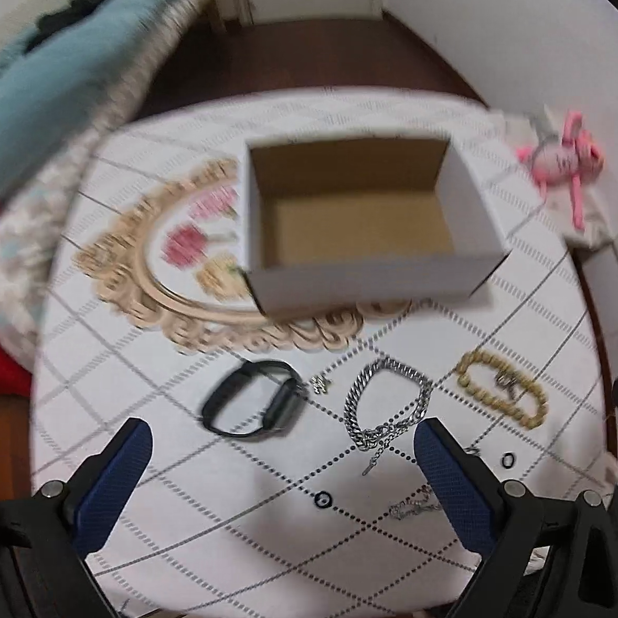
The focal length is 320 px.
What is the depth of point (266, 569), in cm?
18.3
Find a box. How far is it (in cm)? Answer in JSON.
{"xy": [344, 222], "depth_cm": 26.1}
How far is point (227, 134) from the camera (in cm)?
32.0
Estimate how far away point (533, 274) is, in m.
0.229
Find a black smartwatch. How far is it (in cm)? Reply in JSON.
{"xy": [283, 409], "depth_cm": 19.7}
